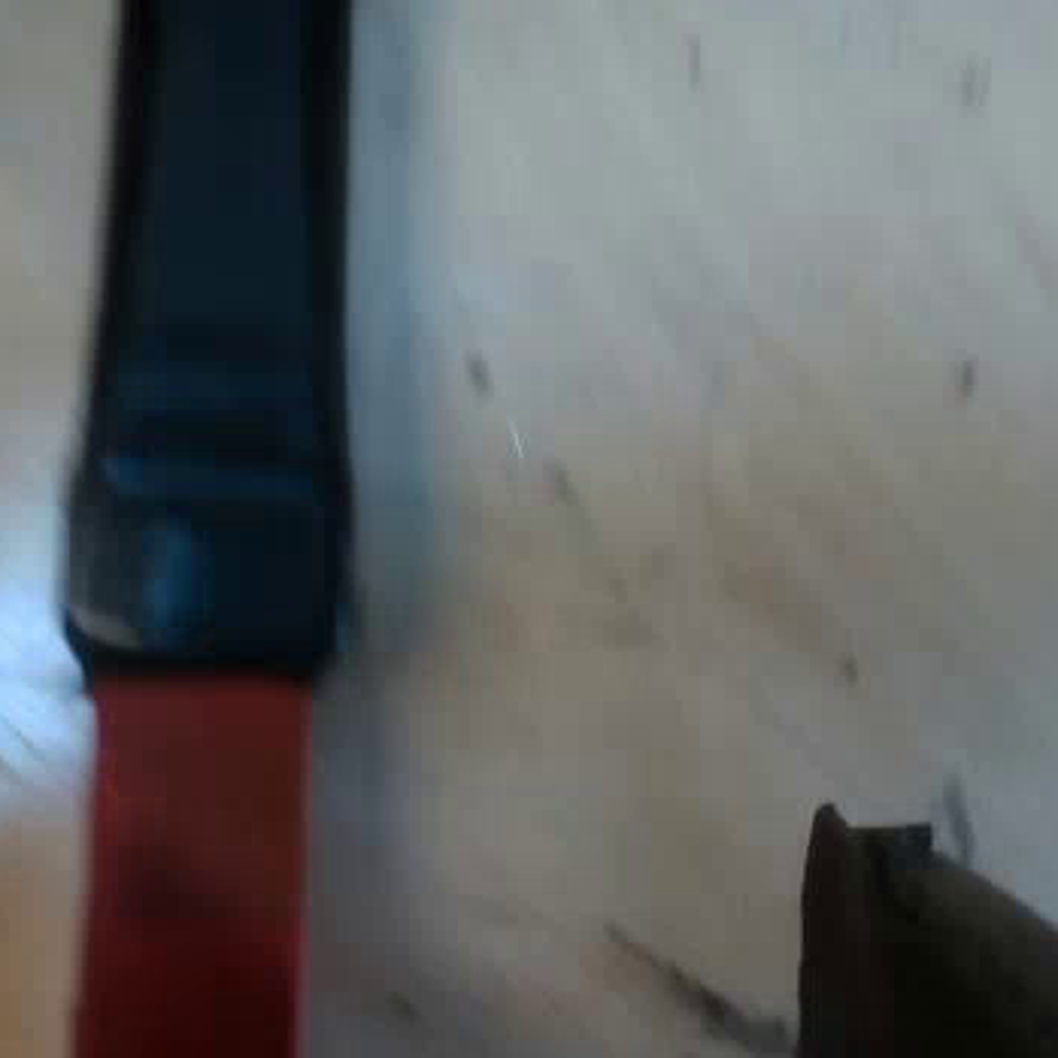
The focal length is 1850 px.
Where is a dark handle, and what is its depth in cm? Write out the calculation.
Position in the image: (213, 489)
Edge pixels: (103, 271), (340, 278)
Size in the image = √((340 − 103)² + (278 − 271)²) = 237 px
Real size ≈ 2.0 cm
Depth = focal length × real size ÷ size in the image = 1850 × 2.0 ÷ 237 = 15.6 cm
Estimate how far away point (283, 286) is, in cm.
15.7
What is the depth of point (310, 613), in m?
0.154
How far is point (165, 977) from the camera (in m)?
0.152
